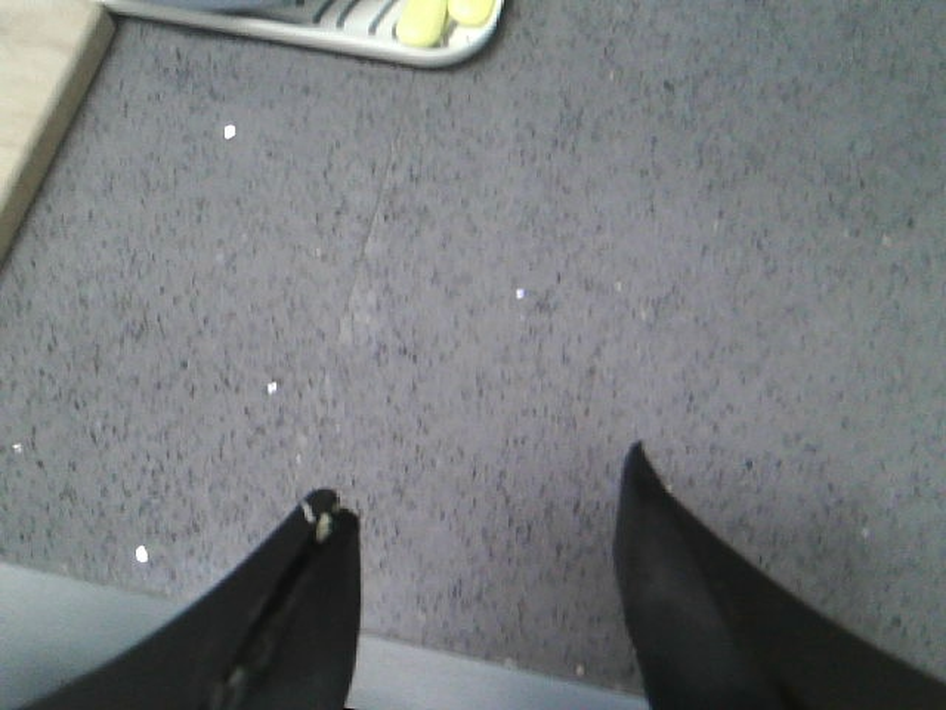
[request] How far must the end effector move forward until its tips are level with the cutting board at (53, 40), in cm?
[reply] roughly 28.1 cm
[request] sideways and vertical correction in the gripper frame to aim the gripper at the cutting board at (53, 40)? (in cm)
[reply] 20.4 cm left, 8.1 cm up
